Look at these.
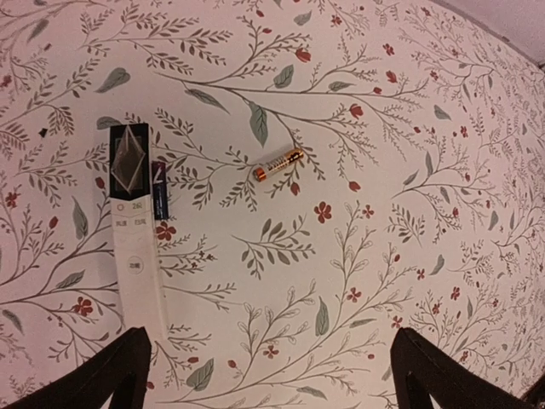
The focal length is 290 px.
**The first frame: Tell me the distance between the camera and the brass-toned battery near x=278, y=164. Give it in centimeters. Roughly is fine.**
23

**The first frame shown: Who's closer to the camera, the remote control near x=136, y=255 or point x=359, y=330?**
remote control near x=136, y=255

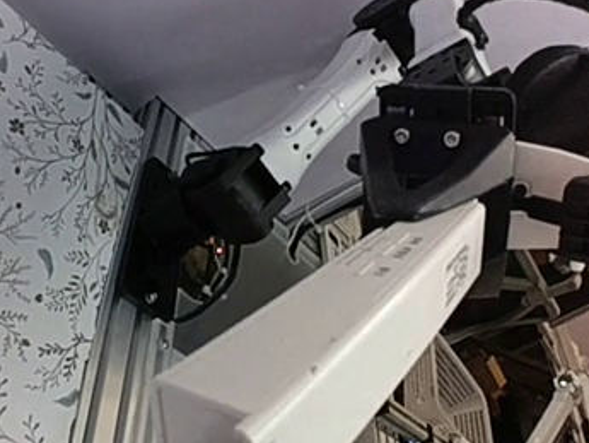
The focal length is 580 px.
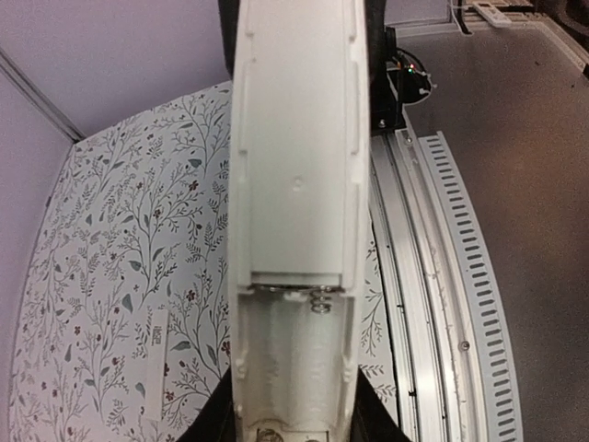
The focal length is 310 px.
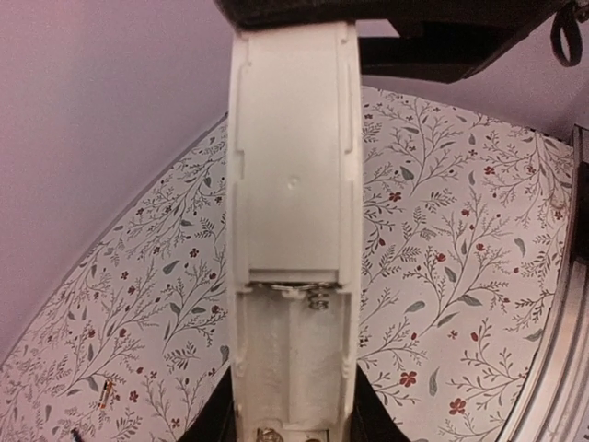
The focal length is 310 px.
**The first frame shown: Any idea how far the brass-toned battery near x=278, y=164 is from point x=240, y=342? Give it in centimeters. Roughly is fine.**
14

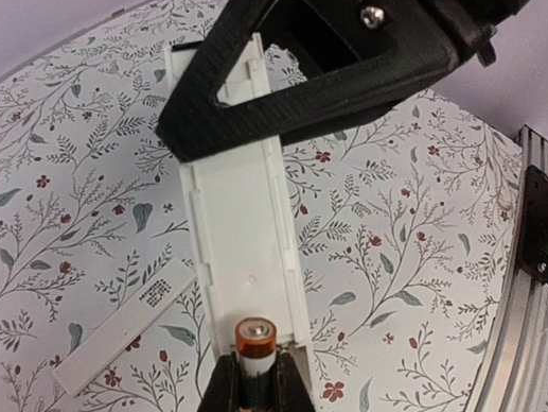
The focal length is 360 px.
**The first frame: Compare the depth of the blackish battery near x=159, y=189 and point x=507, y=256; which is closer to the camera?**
blackish battery near x=159, y=189

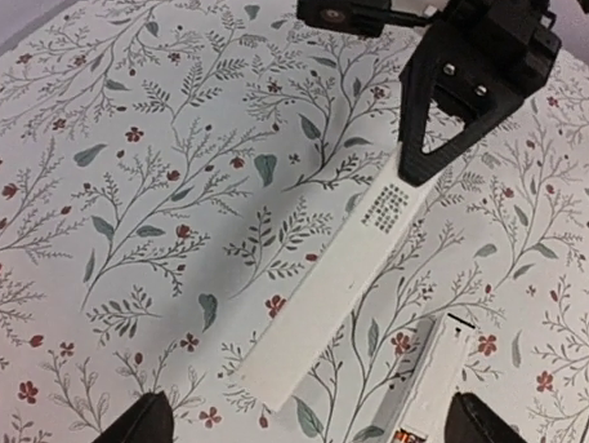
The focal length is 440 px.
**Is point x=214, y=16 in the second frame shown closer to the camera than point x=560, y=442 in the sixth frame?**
No

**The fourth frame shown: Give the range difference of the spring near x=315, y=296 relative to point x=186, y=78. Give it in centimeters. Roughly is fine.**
-55

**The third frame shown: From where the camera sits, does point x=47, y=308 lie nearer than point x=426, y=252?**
No

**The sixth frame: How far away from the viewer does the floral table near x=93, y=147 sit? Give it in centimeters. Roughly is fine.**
36

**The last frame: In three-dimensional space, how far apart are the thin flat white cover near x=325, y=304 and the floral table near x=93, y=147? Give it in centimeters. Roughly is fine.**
27

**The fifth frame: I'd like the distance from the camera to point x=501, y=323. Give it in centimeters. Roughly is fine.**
32

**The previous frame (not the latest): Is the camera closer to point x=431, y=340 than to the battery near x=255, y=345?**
No

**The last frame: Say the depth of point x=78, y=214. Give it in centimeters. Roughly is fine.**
33

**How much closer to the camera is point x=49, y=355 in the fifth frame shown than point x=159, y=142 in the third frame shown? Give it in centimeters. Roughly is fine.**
33

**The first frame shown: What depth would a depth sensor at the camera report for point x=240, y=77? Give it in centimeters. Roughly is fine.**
23

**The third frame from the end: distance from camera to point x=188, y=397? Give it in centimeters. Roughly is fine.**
33

